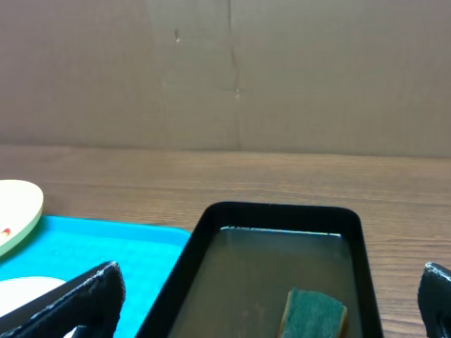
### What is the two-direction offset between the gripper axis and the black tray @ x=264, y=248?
0.3 inches to the left; 6.7 inches down

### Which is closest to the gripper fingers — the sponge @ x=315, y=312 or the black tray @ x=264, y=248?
sponge

